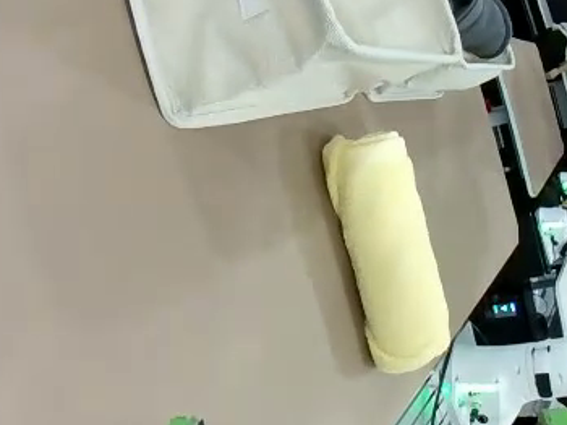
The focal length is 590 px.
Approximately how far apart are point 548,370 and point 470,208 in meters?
0.339

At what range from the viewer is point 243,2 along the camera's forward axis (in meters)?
0.345

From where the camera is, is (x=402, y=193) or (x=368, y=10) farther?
(x=368, y=10)

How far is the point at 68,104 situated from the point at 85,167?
3.8 centimetres

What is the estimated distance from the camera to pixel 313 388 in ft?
1.458

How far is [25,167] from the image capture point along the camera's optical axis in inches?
11.28

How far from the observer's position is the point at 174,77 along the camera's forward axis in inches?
14.76

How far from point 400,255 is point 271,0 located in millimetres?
254

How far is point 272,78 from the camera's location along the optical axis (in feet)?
1.151

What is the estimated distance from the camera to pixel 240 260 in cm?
41.1

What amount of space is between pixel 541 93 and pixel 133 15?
2.500 meters

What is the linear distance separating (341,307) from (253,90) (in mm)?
224

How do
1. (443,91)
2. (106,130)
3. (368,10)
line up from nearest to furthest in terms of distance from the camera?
(106,130), (368,10), (443,91)

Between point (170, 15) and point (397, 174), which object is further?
point (397, 174)

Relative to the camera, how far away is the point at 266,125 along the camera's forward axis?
0.472 m

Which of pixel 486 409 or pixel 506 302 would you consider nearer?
pixel 486 409

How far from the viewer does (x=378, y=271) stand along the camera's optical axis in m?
0.498

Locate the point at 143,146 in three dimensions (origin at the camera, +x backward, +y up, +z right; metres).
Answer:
(-0.359, 0.041, -0.087)

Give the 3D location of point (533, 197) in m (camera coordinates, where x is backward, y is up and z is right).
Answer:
(-1.941, 0.065, 0.876)

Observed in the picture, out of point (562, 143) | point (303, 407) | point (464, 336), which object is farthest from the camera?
point (562, 143)

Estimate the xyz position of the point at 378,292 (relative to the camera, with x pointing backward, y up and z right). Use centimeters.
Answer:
(-50.0, -6.9, 8.1)

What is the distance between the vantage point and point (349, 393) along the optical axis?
48.5cm

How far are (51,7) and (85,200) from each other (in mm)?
117
